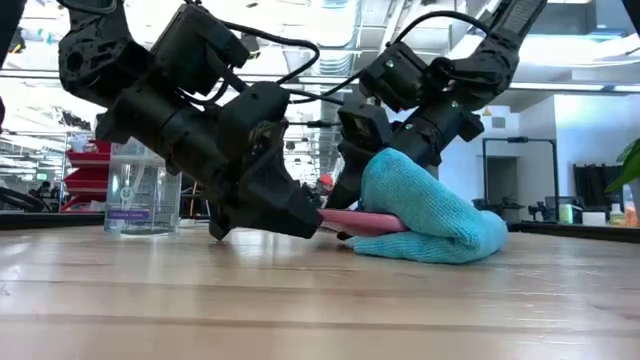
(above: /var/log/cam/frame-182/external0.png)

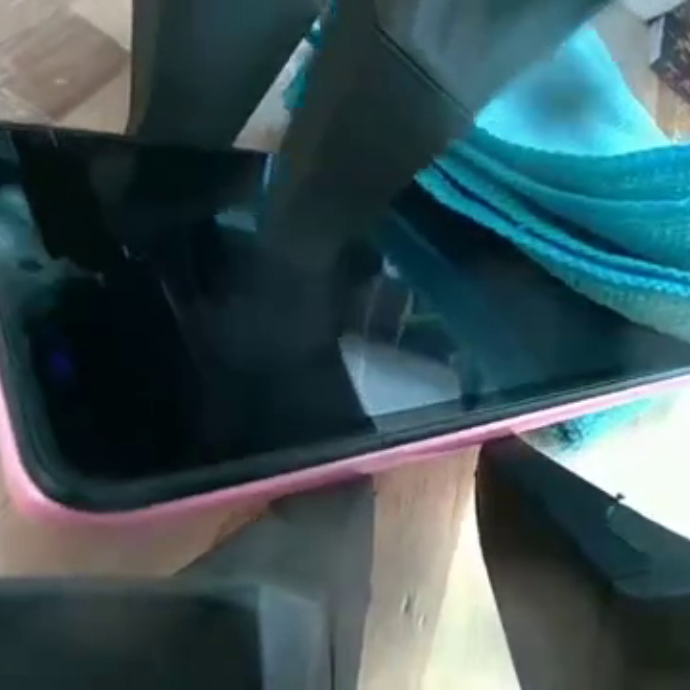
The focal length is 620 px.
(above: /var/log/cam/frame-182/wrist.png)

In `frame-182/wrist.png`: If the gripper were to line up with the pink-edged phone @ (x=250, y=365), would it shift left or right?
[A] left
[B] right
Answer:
[A] left
